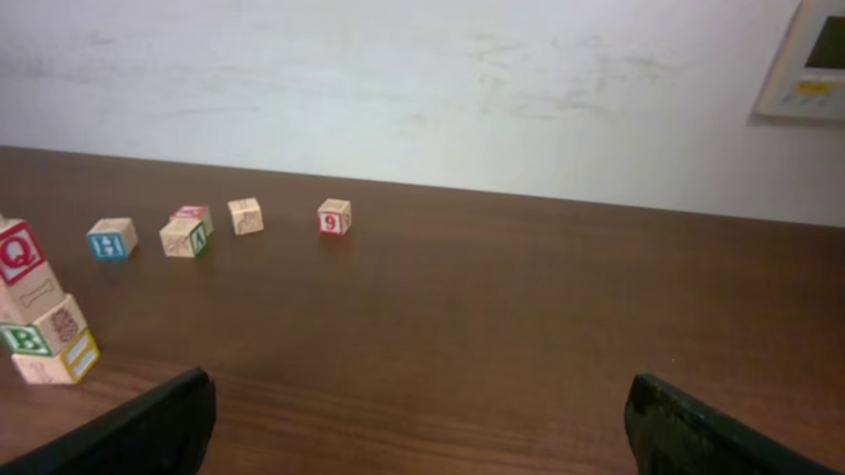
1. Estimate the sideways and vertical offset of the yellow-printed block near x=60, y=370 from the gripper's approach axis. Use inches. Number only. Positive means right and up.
(-9.7, -5.3)
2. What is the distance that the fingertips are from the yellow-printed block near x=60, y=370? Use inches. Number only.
12.6
